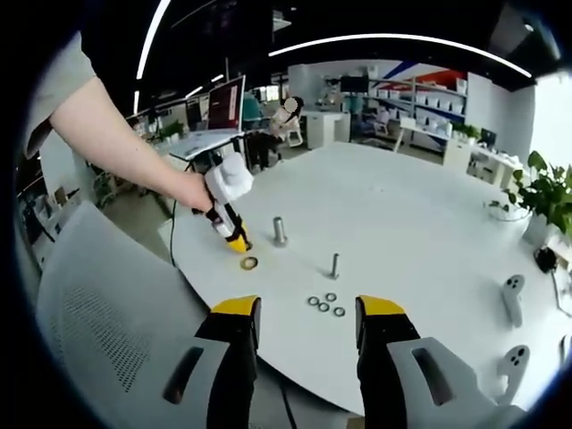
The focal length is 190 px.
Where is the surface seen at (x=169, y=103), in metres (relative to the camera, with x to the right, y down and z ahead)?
(-3.891, -3.330, 3.858)

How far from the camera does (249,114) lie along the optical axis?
2035 millimetres

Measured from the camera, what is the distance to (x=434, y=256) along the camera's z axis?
34.2cm

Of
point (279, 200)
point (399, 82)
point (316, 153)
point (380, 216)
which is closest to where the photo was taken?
point (380, 216)

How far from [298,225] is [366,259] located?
18.6 cm

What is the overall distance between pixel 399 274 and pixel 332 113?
13.683 ft

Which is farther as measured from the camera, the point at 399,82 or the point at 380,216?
the point at 399,82

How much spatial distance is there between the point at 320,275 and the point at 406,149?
16.062 ft

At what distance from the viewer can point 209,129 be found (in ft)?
2.78

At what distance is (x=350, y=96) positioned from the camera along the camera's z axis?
151.43 inches

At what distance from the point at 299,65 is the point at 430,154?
4.44 m

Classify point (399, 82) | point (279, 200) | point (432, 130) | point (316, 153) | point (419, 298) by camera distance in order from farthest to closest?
point (399, 82) > point (432, 130) > point (316, 153) > point (279, 200) > point (419, 298)

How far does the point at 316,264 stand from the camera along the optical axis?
360mm

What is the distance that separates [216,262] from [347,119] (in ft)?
13.91

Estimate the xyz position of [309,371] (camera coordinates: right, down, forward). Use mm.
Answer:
(13, 212, 192)

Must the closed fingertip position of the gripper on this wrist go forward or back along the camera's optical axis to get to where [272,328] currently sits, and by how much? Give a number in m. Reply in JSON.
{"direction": "forward", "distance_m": 0.124}

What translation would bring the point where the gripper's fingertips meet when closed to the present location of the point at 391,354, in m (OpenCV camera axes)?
(0.021, -0.005, -0.079)

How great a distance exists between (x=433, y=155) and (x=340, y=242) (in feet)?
16.62

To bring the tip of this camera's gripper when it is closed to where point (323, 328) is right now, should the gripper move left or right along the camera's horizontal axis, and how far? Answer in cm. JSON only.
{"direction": "right", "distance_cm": 2.3}

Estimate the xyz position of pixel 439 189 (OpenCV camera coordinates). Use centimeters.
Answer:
(55.6, -10.2, 60.6)

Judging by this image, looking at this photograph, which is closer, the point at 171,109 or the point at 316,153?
the point at 316,153

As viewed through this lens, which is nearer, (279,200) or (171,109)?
(279,200)

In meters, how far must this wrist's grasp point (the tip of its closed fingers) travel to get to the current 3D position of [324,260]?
0.24

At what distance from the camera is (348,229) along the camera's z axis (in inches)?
17.52

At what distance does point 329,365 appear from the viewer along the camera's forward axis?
0.645ft

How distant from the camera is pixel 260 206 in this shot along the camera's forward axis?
21.67 inches

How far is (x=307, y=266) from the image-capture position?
1.170ft
